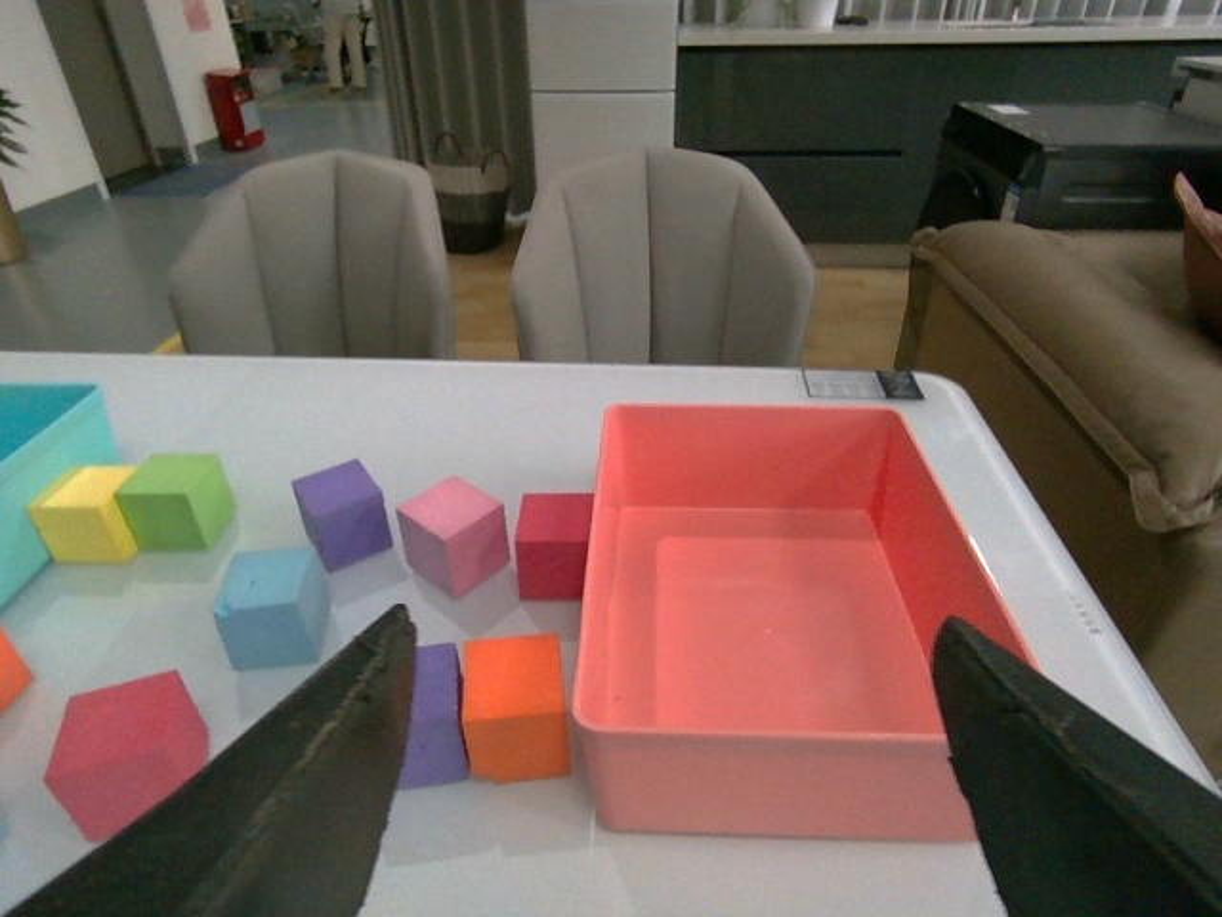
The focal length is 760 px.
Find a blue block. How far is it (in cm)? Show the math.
Pixel: (273, 602)
Edges: (267, 550), (278, 666)
Apparent size = √((278 − 267)² + (666 − 550)²) = 117 px
Actual size ≈ 8.2 cm
Distance = focal length × actual size ÷ apparent size = 760 × 8.2 ÷ 117 = 53.3 cm
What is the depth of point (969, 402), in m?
0.859
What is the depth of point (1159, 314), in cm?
118.0
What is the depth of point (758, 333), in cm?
113.4
